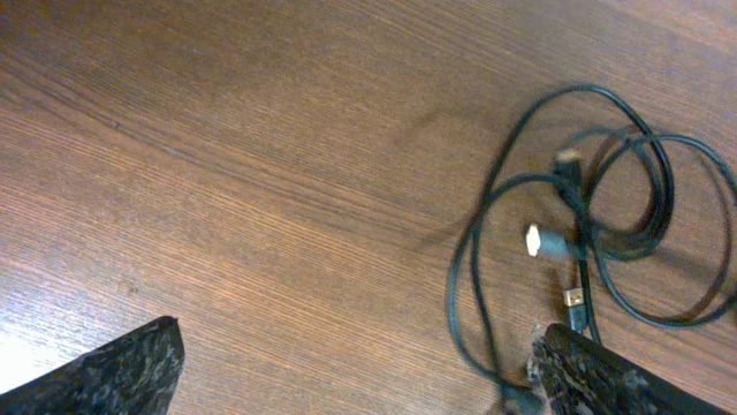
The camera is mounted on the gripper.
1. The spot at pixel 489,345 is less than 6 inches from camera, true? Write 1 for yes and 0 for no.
0
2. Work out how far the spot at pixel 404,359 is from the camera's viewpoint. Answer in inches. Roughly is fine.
11
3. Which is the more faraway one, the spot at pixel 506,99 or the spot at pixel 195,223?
spot at pixel 506,99
